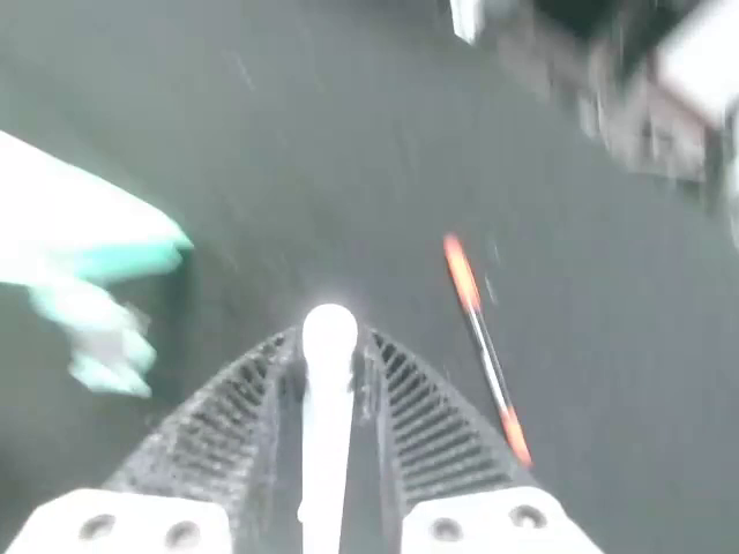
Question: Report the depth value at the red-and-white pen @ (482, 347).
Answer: 35.2 cm

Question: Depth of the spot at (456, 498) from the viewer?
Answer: 8.0 cm

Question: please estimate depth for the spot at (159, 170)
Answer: 34.2 cm

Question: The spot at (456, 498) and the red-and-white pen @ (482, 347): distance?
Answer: 28.1 cm

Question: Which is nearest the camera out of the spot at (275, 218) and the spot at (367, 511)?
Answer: the spot at (367, 511)

